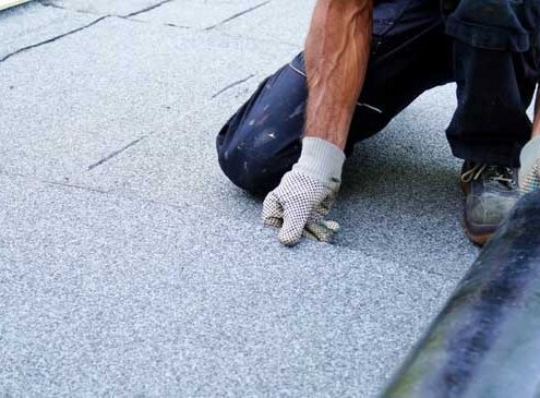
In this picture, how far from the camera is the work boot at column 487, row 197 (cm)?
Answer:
Depth: 230.3 centimeters.
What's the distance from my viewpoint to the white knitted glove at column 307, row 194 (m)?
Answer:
It's about 2.200 meters away.
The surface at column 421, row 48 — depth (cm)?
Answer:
I'd say 237.6 centimeters.
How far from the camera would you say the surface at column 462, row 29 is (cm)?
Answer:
It's about 219.4 centimeters away.
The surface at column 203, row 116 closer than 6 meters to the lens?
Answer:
yes
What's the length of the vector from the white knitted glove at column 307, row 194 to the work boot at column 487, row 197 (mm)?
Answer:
I get 321 millimeters.
